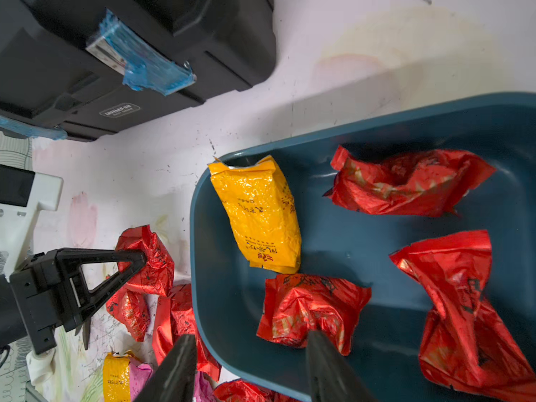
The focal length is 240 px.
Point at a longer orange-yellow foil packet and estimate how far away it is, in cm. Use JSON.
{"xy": [258, 218], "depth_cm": 19.4}
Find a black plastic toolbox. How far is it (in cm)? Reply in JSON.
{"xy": [21, 73], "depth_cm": 21.6}
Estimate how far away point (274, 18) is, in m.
0.246
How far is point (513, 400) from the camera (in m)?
0.128
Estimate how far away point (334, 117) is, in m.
0.215
